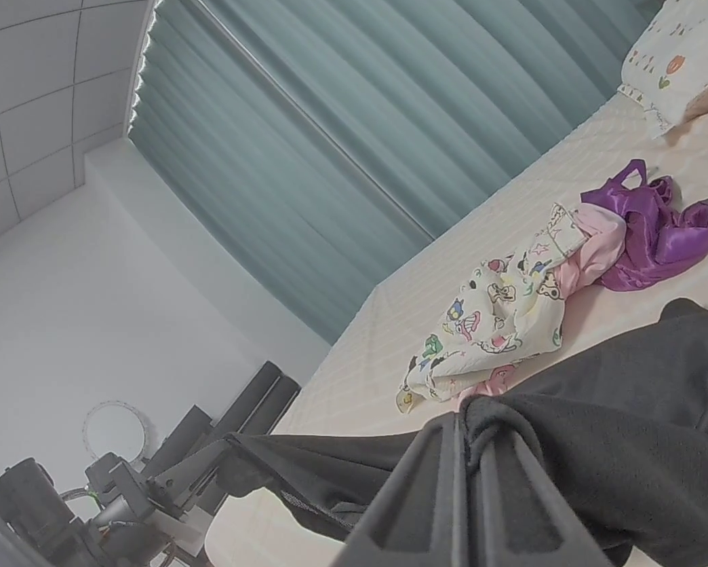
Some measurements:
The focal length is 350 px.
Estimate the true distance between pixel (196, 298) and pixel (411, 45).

8.3 ft.

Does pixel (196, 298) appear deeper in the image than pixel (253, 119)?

Yes.

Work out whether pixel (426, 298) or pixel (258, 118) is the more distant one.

Pixel (258, 118).

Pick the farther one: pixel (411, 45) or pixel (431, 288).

Pixel (411, 45).

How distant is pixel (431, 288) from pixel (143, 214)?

9.2 ft.

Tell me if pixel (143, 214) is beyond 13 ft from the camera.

No.

